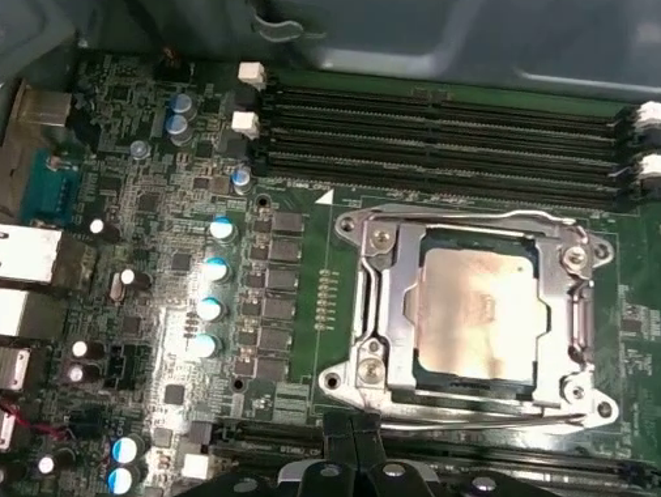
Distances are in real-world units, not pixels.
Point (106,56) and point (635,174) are 8.1 in apart.
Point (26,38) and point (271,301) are 4.2 in apart.
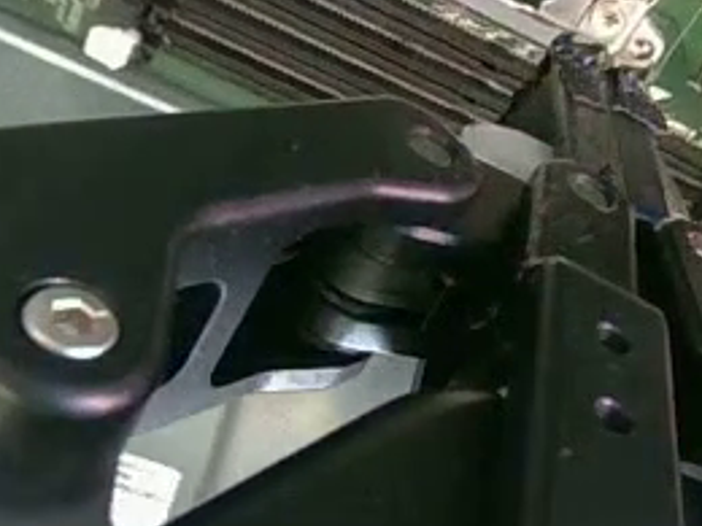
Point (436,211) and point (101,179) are 1.4 in apart.
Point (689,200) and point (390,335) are 6.4 in apart.
